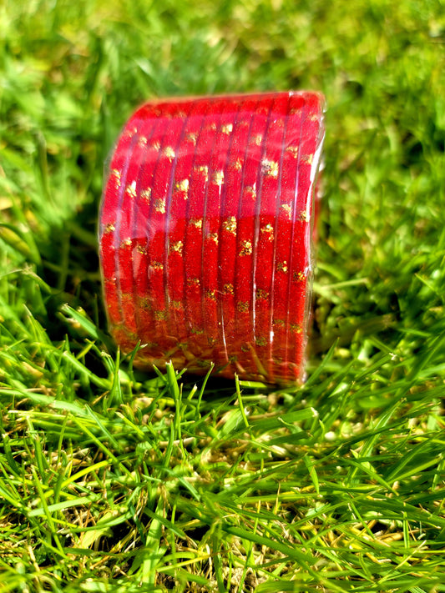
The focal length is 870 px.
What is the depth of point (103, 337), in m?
0.226
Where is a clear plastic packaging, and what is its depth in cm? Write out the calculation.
Position in the image: (214, 232)
Edges: (199, 372), (227, 97)
Apparent size = √((227 − 199)² + (372 − 97)²) = 276 px
True size ≈ 6.5 cm
Depth = focal length × true size ÷ apparent size = 870 × 6.5 ÷ 276 = 20.5 cm
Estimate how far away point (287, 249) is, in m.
0.197
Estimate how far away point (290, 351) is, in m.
0.209
